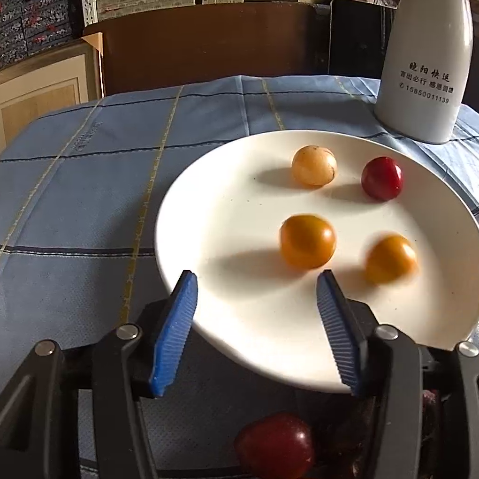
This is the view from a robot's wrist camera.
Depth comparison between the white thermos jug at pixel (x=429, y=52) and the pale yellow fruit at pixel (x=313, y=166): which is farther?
The white thermos jug.
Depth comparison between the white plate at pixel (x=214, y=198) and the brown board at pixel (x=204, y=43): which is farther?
The brown board.
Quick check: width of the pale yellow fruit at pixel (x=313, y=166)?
About 4.3 cm.
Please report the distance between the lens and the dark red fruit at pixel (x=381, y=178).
About 24.1 cm.
